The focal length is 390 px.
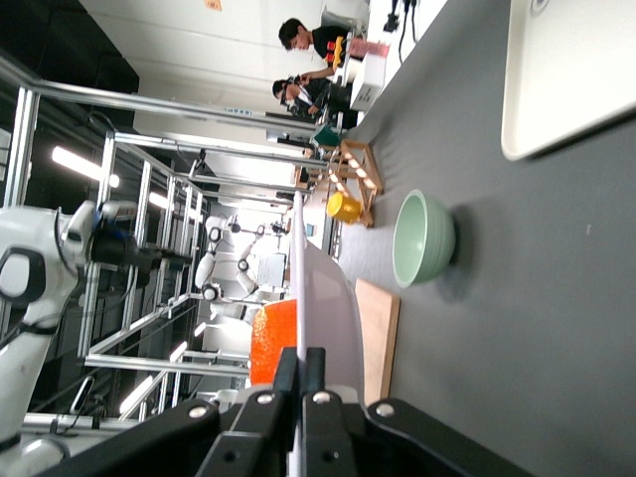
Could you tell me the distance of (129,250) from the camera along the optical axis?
682 mm

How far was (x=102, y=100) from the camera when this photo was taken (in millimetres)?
1362

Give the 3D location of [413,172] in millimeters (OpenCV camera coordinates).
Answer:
(175, -128, 726)

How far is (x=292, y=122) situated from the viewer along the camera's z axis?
150.2 centimetres

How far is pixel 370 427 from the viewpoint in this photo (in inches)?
4.27

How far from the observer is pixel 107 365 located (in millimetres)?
2017

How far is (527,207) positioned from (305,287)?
28.6cm

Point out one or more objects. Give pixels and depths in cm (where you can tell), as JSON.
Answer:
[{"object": "orange", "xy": [272, 343], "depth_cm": 19.9}, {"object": "bowl", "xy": [421, 238]}]

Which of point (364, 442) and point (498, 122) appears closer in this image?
point (364, 442)

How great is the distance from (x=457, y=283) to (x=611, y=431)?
25.3 centimetres

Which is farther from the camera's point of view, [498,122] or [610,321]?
[498,122]

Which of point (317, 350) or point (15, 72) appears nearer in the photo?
point (317, 350)

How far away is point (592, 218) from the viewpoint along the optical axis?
0.292 metres

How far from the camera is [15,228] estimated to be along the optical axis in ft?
1.970

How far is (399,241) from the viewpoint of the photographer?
0.605m

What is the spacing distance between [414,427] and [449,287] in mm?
442

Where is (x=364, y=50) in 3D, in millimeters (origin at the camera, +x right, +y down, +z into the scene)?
(127, -558, 1125)

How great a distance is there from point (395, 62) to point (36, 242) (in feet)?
2.956
